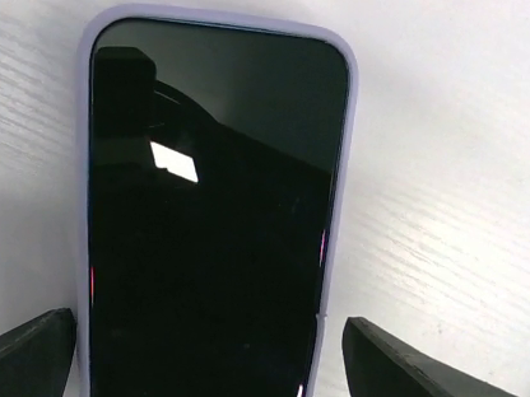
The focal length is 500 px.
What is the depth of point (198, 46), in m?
0.13
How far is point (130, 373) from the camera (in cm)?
15.2
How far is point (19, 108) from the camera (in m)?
0.13
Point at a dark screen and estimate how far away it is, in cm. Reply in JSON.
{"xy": [207, 262], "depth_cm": 14.7}
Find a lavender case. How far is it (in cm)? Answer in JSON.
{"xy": [84, 211], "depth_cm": 13.6}
